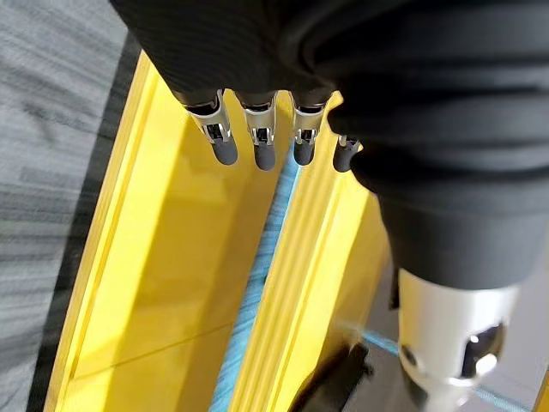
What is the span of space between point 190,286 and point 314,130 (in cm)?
42.8

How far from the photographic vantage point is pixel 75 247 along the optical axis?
1.493 feet

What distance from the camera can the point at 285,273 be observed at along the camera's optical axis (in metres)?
0.21

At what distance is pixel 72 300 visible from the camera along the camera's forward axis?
1.194 feet

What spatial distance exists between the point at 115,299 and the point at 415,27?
44.8 centimetres

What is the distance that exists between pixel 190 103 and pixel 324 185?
4.82 inches

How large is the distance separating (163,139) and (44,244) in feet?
0.83

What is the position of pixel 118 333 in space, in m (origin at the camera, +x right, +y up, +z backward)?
(-0.238, -0.165, -0.397)

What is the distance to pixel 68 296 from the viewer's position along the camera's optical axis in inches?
18.20

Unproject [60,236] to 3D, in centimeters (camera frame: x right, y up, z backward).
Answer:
(-35.3, -2.4, -43.3)

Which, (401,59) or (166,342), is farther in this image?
(166,342)

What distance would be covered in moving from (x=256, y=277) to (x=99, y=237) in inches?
19.59

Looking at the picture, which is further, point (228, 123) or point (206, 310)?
point (206, 310)

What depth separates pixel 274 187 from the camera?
25.52 inches

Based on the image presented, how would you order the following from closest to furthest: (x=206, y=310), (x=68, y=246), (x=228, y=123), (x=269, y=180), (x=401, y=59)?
(x=401, y=59)
(x=228, y=123)
(x=68, y=246)
(x=206, y=310)
(x=269, y=180)

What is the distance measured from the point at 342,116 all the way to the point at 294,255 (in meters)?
0.16

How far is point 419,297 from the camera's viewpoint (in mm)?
66

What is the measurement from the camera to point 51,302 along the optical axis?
17.41 inches

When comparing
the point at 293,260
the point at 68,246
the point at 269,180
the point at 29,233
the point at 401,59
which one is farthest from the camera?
the point at 269,180

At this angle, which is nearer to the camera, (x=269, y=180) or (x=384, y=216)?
(x=384, y=216)

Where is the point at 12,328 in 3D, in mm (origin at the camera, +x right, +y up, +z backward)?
(-408, -163, -406)

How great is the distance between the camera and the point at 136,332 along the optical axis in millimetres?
422

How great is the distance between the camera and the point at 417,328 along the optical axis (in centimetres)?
7.0
